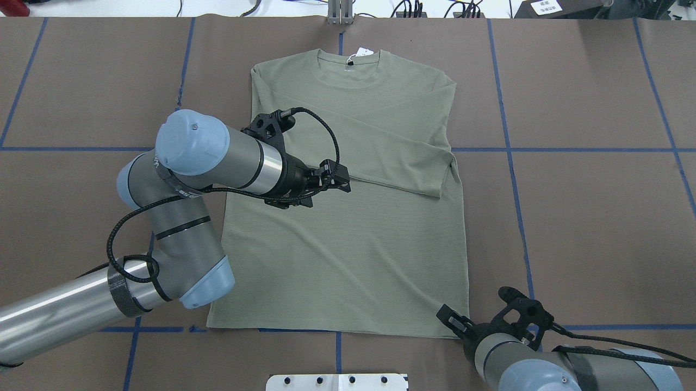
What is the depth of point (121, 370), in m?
0.729
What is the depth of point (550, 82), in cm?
97.5
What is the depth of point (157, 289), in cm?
49.2
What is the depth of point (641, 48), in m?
1.021
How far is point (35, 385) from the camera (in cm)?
70.9
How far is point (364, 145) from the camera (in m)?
0.897
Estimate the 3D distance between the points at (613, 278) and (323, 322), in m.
0.610
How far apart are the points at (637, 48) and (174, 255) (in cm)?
122.6
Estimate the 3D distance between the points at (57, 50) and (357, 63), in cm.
78.1
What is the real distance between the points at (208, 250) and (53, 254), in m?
0.520
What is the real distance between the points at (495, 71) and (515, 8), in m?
0.359
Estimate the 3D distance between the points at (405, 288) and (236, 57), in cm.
71.8
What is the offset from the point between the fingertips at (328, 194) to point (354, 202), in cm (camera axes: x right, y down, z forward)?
5.0, 1.7, 14.4
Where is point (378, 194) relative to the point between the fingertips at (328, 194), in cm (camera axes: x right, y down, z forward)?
10.6, 0.0, 15.2
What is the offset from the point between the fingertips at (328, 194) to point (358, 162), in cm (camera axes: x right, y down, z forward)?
6.1, -7.5, 17.5
